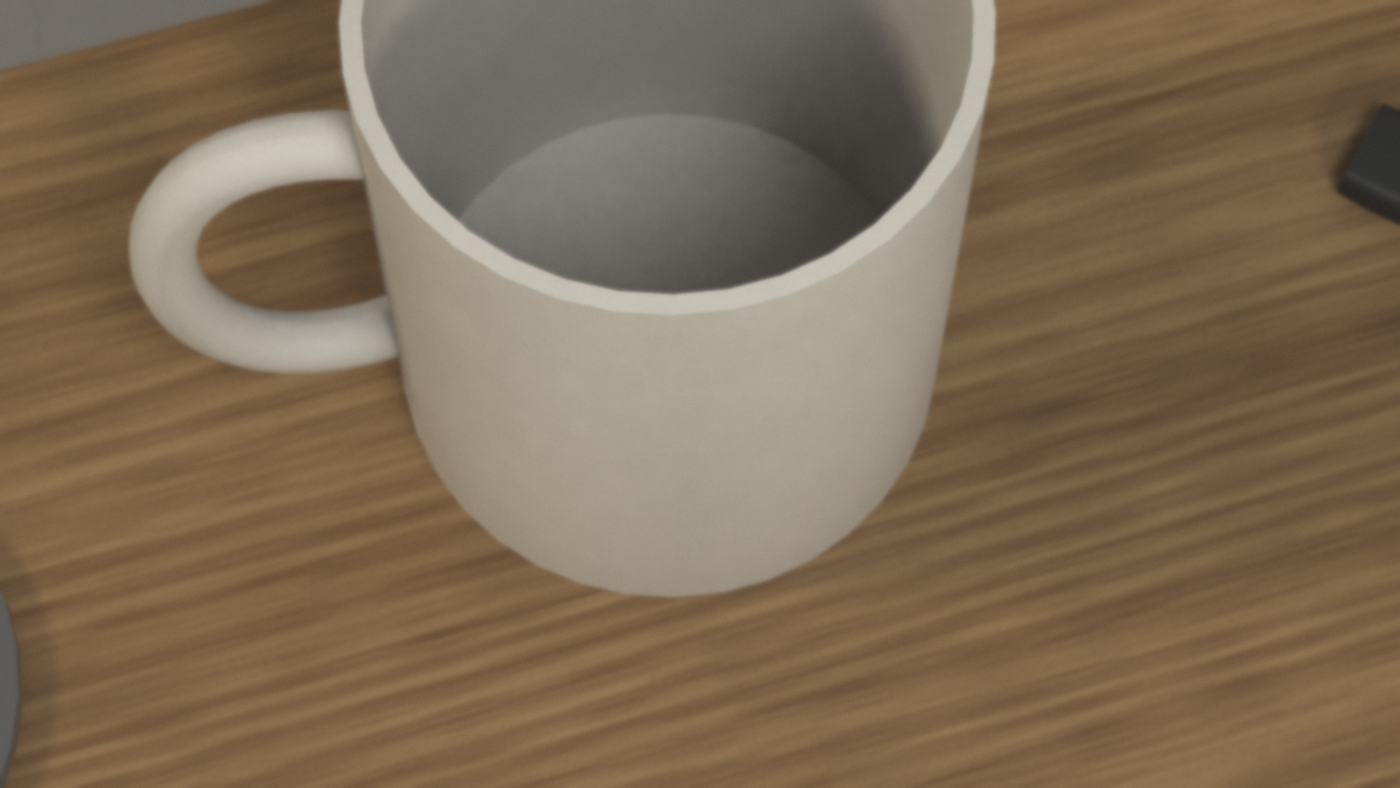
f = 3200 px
The camera sees the mug seen at <627, 200> at a depth of 21.6 inches.
From the lens, the surface at <754, 755> is about 20.2 inches away.
From the viewpoint of this photo, the surface at <1006, 477> is 21.0 inches away.
In this image, the depth of the surface at <685, 587> is roughly 20.5 inches.
